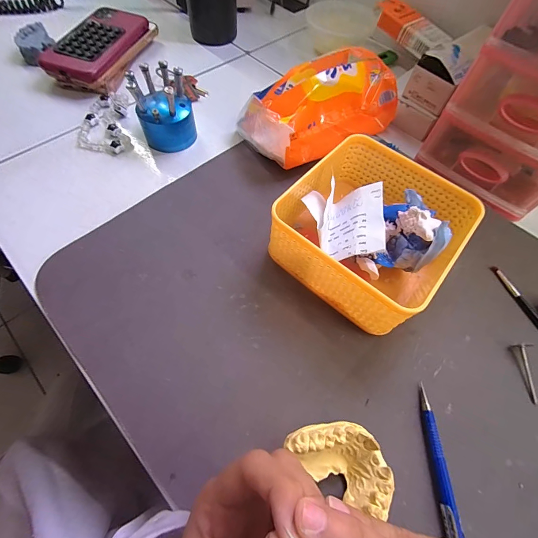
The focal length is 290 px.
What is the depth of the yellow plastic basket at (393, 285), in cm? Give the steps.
Opposite edges: (280, 196), (435, 294)
True span ≈ 16.0 cm
Span in pixels = √((435 - 280)² + (294 - 196)²) = 183 px
Distance from the camera = focal length × true span / span in pixels = 290 × 16.0 / 183 = 25.4 cm
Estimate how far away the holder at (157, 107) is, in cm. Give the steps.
Opposite edges: (145, 64), (171, 153)
True span ≈ 10.1 cm
Span in pixels = √((171 - 145)² + (153 - 64)²) = 93 px
Distance from the camera = focal length × true span / span in pixels = 290 × 10.1 / 93 = 31.5 cm
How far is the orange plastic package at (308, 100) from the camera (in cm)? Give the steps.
Opposite edges: (242, 137), (393, 72)
True span ≈ 18.4 cm
Span in pixels = √((393 - 242)² + (137 - 72)²) = 164 px
Distance from the camera = focal length × true span / span in pixels = 290 × 18.4 / 164 = 32.5 cm
